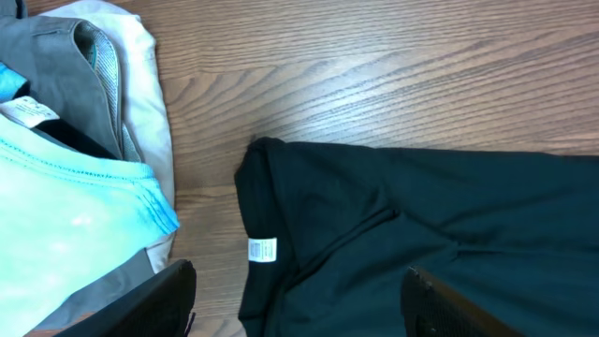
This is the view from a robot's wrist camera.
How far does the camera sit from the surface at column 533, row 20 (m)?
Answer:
0.336m
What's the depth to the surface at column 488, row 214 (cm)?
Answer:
35.4cm
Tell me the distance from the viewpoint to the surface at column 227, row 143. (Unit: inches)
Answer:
13.4in
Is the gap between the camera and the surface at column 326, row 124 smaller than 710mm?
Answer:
Yes
